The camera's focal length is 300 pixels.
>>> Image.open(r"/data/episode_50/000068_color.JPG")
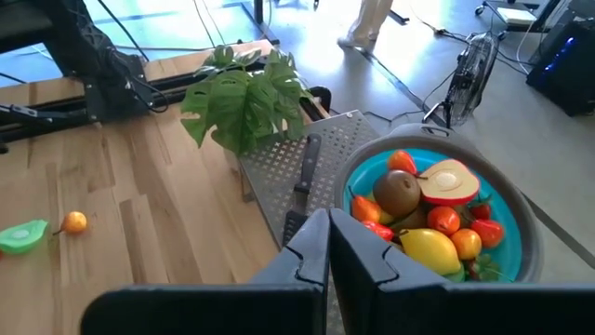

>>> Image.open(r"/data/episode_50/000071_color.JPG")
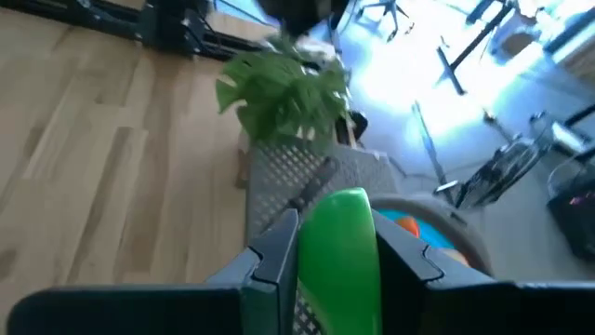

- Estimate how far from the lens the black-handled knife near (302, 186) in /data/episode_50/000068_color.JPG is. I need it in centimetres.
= 38.2
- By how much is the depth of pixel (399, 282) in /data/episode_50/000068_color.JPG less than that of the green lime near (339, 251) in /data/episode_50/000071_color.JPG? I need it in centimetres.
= 2.5
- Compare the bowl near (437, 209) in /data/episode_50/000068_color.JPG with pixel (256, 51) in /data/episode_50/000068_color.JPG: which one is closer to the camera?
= bowl near (437, 209) in /data/episode_50/000068_color.JPG
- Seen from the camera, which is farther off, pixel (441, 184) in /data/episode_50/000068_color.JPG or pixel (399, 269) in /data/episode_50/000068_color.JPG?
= pixel (441, 184) in /data/episode_50/000068_color.JPG
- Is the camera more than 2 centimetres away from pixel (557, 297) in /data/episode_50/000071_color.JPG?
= Yes
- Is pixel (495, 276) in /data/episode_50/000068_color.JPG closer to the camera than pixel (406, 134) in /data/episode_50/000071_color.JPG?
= Yes
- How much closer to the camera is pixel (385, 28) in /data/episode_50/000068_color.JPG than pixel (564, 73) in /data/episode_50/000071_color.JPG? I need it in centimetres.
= 154.3
